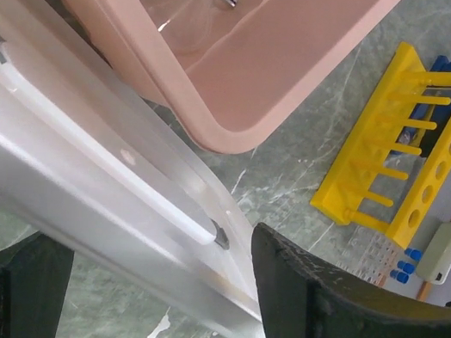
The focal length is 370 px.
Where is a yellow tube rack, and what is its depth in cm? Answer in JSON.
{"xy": [356, 167], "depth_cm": 46.5}
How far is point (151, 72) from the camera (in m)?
0.16
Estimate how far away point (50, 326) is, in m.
0.12
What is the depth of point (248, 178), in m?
0.40
